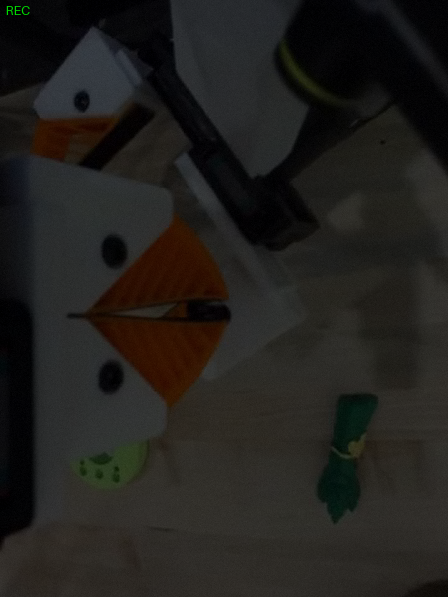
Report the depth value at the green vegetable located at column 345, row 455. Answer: 352 millimetres
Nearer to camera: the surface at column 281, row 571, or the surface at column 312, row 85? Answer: The surface at column 312, row 85
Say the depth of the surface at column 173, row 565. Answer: 445 millimetres
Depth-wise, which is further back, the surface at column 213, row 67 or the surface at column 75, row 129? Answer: The surface at column 75, row 129
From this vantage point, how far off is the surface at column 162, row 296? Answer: 166 millimetres
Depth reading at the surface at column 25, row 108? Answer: 459 millimetres
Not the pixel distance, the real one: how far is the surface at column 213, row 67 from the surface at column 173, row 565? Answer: 450 millimetres
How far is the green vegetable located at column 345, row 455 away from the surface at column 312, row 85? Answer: 324 millimetres
